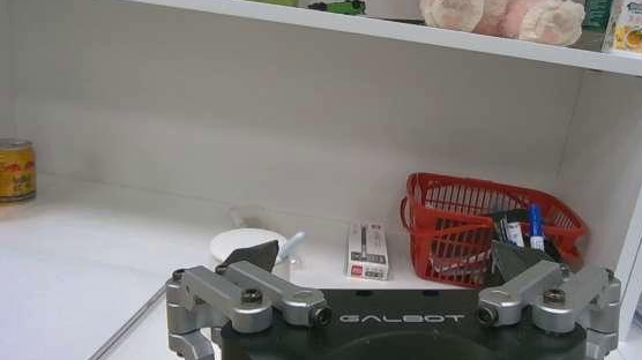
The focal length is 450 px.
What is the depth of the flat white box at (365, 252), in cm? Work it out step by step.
Real span ≈ 5.8 cm
Opposite edges: (348, 252), (387, 252)
Apparent span = 387 - 348 = 39 px
Depth = focal length * real span / apparent span = 450 * 5.8 / 39 = 66.9 cm
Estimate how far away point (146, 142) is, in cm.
79.7
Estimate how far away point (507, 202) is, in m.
0.768
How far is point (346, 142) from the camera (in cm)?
77.2
